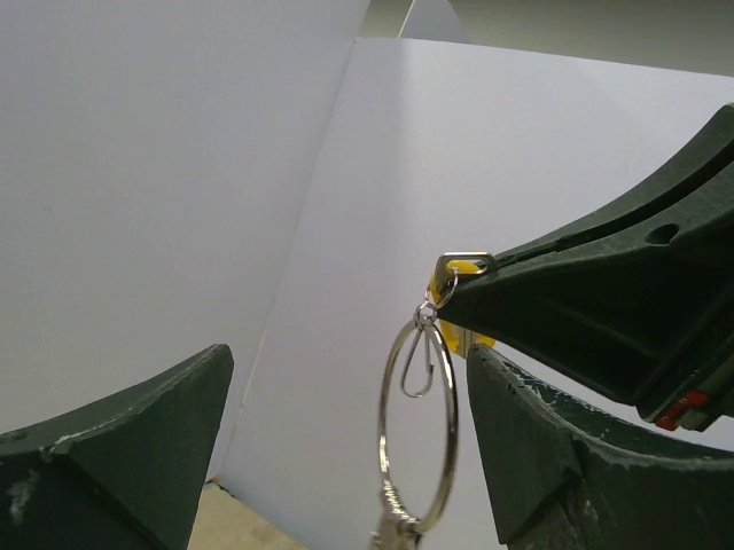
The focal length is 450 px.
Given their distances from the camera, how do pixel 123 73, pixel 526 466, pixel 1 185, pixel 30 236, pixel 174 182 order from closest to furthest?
pixel 526 466, pixel 1 185, pixel 30 236, pixel 123 73, pixel 174 182

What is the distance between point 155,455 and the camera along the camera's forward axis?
93 mm

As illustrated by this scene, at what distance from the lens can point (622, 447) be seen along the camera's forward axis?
68mm

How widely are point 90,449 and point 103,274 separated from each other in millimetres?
592

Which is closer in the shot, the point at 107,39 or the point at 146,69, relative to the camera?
the point at 107,39

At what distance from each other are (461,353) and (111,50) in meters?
0.56

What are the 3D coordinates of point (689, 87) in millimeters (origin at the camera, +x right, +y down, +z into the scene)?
(444, -268, 617)

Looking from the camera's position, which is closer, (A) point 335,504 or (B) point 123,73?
(B) point 123,73

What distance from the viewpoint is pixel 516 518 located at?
99 millimetres

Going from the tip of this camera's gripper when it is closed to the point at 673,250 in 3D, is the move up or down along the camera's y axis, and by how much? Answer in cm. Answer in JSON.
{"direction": "up", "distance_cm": 3.4}

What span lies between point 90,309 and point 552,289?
0.60 meters

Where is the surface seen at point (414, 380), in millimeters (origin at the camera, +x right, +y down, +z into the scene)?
(69, 170, 742)

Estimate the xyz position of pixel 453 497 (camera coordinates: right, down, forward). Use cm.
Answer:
(12.5, 34.0, 68.7)

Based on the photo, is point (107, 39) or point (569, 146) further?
point (569, 146)

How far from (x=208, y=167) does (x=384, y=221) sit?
1.013ft

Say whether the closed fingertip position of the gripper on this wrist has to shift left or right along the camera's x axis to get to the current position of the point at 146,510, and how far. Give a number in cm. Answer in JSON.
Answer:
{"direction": "left", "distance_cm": 3.8}

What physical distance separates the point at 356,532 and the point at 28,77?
0.78 meters

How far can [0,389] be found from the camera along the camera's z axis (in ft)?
1.67

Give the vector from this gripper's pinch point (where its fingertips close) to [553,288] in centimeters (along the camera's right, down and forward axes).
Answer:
(7.3, -2.2, 1.2)

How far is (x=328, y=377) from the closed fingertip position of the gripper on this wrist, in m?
0.69

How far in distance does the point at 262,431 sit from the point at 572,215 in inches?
26.75

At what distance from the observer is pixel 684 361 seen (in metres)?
0.15

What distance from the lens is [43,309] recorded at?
0.52 m

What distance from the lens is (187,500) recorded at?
110mm

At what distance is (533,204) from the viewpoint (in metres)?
0.69

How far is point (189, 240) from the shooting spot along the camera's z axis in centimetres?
68.1

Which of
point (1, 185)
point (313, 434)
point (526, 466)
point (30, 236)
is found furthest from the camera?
point (313, 434)
